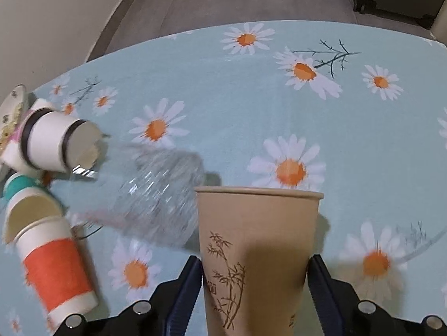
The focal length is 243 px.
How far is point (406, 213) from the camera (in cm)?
16.9
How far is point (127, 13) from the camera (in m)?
0.87
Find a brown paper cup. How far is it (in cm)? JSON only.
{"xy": [256, 260], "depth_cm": 10.1}
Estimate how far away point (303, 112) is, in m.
0.20
